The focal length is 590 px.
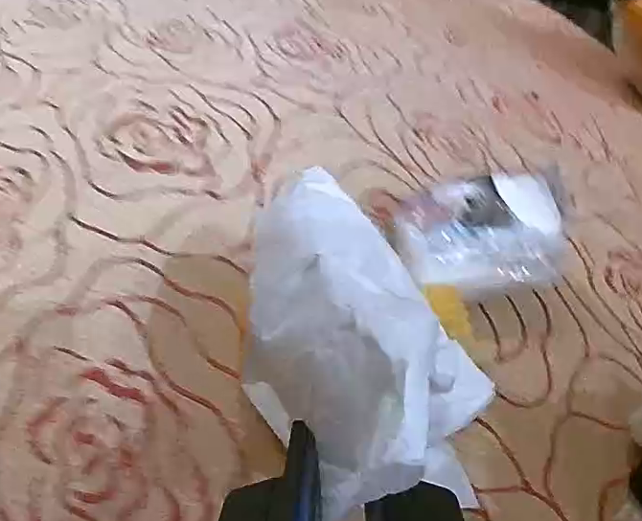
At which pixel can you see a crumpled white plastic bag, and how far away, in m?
[348, 330], 0.120 m

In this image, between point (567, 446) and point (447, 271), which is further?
point (447, 271)

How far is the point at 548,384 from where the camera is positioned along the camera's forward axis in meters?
0.216

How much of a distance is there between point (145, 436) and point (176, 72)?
25.9 centimetres

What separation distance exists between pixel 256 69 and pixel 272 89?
0.032 metres

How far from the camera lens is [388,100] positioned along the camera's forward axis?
1.225 feet

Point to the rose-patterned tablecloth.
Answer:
(103, 194)

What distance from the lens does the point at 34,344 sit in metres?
0.191

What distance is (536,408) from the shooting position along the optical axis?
20.6 cm

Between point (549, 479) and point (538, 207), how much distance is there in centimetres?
11.5

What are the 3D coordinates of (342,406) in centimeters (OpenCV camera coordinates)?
(0.4, 2.9, 11.4)

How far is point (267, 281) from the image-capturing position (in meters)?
0.133

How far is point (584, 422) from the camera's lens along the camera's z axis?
205 mm

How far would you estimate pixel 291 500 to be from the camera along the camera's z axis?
0.298ft

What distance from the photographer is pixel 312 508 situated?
9.4 cm

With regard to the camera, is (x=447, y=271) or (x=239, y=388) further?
(x=447, y=271)

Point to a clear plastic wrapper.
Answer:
(480, 234)

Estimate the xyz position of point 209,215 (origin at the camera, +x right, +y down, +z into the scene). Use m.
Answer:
(-0.049, -0.020, 0.259)

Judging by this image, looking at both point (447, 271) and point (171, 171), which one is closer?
point (447, 271)

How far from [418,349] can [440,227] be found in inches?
4.71
